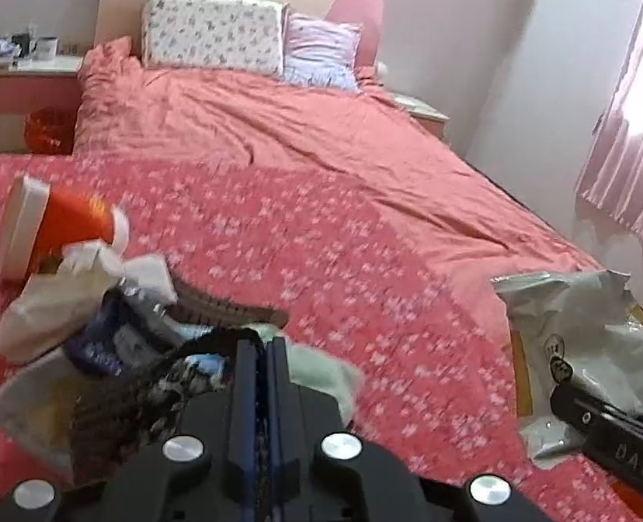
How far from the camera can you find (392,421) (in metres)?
0.289

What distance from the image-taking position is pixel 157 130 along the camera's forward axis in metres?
1.223

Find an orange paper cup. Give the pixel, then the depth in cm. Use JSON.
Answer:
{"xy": [55, 227], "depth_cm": 25.4}

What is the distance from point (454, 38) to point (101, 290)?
2.972 metres

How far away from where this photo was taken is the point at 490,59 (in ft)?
9.462

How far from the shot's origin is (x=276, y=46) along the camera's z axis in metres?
2.009

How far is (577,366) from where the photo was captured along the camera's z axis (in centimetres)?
22.6

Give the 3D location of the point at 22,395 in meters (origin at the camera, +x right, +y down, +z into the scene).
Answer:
(-0.131, 0.063, 0.177)

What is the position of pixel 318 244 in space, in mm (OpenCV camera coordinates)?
(-3, -15, 446)

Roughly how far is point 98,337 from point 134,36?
6.733 feet

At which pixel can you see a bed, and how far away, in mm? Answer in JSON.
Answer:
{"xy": [280, 130], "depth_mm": 1487}

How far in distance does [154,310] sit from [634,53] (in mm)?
2773

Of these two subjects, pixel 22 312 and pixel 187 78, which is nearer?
pixel 22 312

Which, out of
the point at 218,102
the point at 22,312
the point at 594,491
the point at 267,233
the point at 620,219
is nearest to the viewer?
the point at 22,312

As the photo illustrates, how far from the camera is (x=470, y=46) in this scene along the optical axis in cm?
275.7

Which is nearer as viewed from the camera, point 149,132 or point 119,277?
point 119,277

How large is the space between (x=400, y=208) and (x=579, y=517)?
1.042 metres

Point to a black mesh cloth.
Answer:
(125, 406)

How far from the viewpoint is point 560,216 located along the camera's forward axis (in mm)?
2632

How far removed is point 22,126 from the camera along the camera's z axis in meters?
1.606
